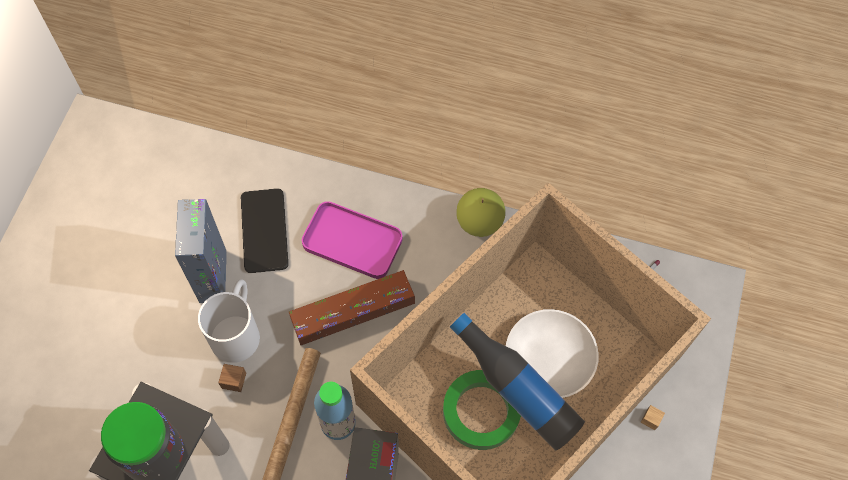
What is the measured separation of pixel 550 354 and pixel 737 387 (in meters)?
0.922

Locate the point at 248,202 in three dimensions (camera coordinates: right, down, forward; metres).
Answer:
(-0.284, -0.061, 1.627)

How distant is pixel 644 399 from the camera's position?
1.507 meters

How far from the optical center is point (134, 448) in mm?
1201

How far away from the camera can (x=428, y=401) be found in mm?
1498

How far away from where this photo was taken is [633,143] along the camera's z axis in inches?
99.91

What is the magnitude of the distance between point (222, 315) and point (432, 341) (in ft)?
1.057

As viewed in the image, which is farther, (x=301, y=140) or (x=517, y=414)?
(x=301, y=140)

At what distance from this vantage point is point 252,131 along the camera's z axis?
253.6 cm

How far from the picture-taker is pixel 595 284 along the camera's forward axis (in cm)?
155.4

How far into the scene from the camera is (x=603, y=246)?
1446 millimetres

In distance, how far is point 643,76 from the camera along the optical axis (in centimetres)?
262.3

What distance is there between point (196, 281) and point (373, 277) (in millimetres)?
274

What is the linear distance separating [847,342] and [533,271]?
3.627 feet

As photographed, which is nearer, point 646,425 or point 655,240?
point 646,425

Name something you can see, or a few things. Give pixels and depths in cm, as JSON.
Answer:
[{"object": "bowl", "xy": [556, 349], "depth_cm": 153.1}, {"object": "box", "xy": [352, 307], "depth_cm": 152.6}]

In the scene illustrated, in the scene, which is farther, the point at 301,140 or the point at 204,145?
the point at 301,140

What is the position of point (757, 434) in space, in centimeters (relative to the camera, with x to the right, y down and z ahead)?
(73.9, 43.1, 222.9)
